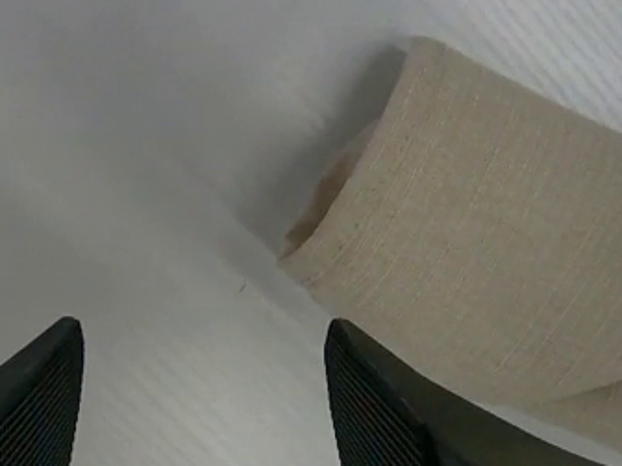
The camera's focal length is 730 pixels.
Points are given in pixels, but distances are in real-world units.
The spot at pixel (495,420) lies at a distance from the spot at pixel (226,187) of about 5.2 inches.
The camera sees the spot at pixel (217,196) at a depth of 8.6 inches.
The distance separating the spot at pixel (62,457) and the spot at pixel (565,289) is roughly 5.9 inches.
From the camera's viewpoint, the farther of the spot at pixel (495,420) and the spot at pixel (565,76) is the spot at pixel (565,76).
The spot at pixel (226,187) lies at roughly 8.6 inches from the camera.
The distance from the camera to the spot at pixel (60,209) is 8.4 inches.
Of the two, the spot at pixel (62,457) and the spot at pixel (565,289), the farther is the spot at pixel (565,289).
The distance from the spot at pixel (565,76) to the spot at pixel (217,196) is 4.2 inches.
